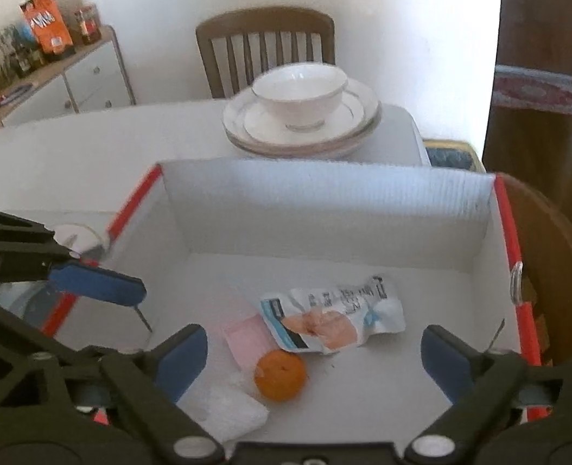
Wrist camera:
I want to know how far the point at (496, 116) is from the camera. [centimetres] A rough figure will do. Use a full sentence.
The distance from the camera to the point at (496, 116) is 197 centimetres.
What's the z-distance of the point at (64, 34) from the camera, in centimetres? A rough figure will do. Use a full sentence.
The distance between the lens and the point at (64, 34) is 109 centimetres.
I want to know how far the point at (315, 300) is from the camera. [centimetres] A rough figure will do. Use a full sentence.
The distance from the camera to the point at (315, 300) is 33 centimetres.
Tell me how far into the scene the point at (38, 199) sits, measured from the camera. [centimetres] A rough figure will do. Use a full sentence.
Measured from the camera, the point at (38, 199) is 54 centimetres away.
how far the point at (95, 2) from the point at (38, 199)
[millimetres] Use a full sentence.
From the point at (95, 2) to the point at (38, 199) it is 1056 millimetres.
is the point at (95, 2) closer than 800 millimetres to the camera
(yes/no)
no
